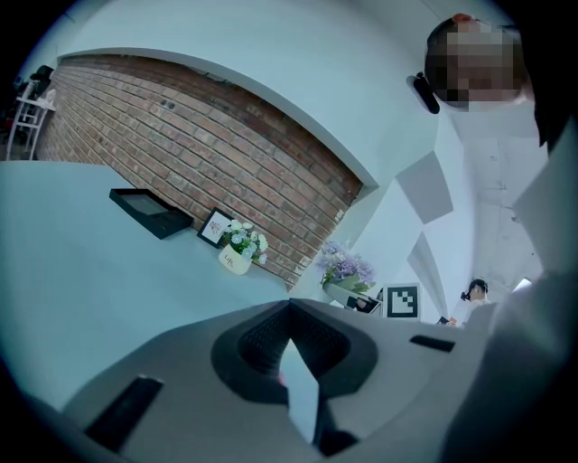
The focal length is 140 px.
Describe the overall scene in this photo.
A wide-angle, tilted view shows an indoor space with a pale tabletop holding a black tray, a framed picture and a small pot of flowers. Behind it are a brick wall and white walls, with purple flowers and a black-and-white square marker further right. A dark gripper fills the bottom centre, and a person with a pixelated face leans in at the top right.
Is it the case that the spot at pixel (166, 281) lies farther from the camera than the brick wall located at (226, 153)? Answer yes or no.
no
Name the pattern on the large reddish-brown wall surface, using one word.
Brick
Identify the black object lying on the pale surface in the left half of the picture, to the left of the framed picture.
It is a shallow, black rectangular tray.
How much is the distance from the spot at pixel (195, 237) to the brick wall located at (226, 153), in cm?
Around 39.8 centimetres, point to point.
